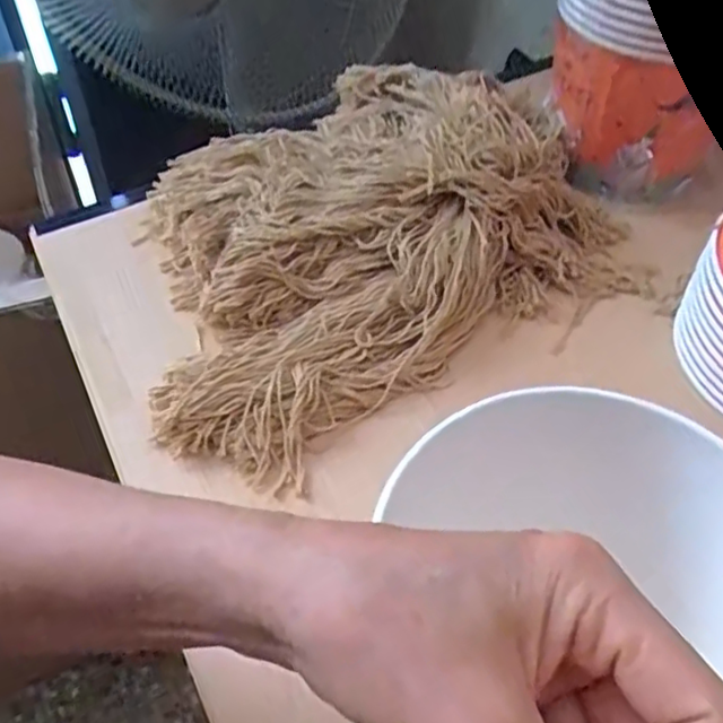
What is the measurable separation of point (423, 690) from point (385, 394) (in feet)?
0.96

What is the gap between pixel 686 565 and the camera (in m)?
0.26

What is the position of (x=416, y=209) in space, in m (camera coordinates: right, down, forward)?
(0.039, -0.109, 0.501)

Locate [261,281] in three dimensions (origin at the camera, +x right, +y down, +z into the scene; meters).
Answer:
(-0.069, -0.055, 0.485)

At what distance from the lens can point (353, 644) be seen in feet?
0.59

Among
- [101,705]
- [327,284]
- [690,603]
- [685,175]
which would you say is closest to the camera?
[690,603]

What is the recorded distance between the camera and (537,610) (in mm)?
186

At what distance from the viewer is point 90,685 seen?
1031 millimetres

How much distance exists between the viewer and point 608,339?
497 mm

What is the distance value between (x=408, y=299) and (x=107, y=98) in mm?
677

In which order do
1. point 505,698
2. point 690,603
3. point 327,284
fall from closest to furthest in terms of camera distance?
point 505,698
point 690,603
point 327,284

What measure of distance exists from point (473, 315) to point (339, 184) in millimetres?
141

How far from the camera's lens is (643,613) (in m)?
0.18

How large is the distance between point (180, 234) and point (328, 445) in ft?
0.70

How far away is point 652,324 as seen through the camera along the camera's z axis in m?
0.51

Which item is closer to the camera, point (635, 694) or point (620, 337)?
point (635, 694)

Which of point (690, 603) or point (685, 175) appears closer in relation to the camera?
point (690, 603)

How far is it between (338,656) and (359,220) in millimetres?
363

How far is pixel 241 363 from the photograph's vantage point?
1.486 feet

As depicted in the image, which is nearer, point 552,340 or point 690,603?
point 690,603

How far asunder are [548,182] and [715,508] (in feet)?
1.07

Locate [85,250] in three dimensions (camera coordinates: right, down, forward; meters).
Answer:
(-0.229, -0.092, 0.583)

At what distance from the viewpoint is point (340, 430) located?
447 mm
